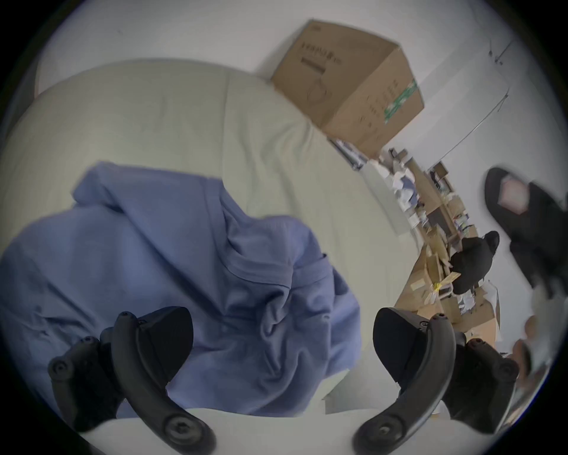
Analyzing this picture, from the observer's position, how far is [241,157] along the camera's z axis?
0.814ft

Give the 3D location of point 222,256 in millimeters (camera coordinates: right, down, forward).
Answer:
(-58, 26, 149)

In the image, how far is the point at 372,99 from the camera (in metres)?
0.48

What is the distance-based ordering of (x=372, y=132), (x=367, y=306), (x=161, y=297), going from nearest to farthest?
(x=161, y=297) → (x=367, y=306) → (x=372, y=132)

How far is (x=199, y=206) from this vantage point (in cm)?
16.5

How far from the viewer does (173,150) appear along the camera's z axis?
0.18m

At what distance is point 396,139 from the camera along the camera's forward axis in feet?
6.31

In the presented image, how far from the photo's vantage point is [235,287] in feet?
0.43

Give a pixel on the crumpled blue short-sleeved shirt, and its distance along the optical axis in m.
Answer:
(172, 276), 0.123 m

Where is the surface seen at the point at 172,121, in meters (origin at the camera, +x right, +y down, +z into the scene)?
(-0.191, -0.181, 0.207)

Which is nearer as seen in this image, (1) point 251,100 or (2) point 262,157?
(2) point 262,157

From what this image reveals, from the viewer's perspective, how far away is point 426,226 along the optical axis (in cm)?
95.7

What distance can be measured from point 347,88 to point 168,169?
2.124ft

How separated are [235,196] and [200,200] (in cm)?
4.9

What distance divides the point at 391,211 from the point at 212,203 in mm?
538

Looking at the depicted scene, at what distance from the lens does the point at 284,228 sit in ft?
0.52

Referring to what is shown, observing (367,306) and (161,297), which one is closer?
(161,297)

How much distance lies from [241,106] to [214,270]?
0.41 metres
